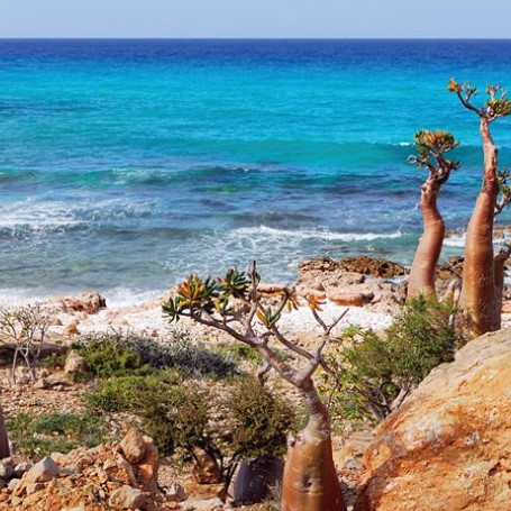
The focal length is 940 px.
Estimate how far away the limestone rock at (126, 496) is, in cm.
635.9
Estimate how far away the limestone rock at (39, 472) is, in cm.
680.9
